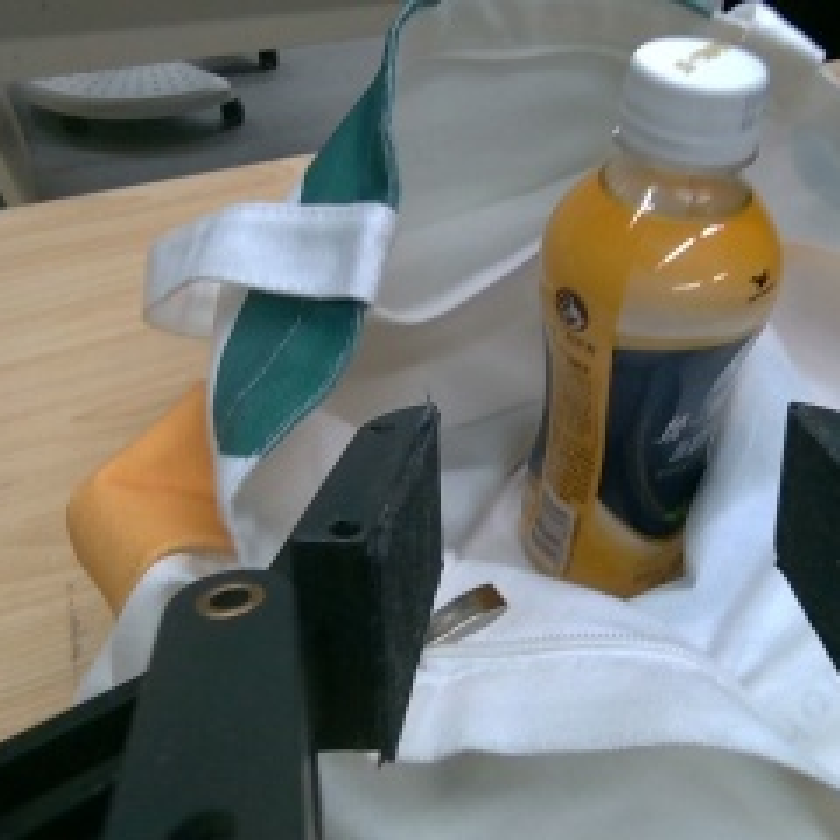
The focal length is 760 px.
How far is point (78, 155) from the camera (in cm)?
161.3
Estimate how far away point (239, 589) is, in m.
0.068
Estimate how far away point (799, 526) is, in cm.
9.7
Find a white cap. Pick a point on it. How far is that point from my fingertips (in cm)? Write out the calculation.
Where the fingertips would meet: at (597, 470), depth ≈ 11.4 cm
White cap: at (694, 78), depth ≈ 15.2 cm
Forward = object depth − fingertip depth = 15.2 − 11.4 = 3.8 cm
Right of the fingertips ≈ 2.3 cm
Down from the fingertips ≈ -7.6 cm
Distance = √(forward² + right² + down²) = √(3.8² + 2.3² + (-7.6)²) = 8.8 cm
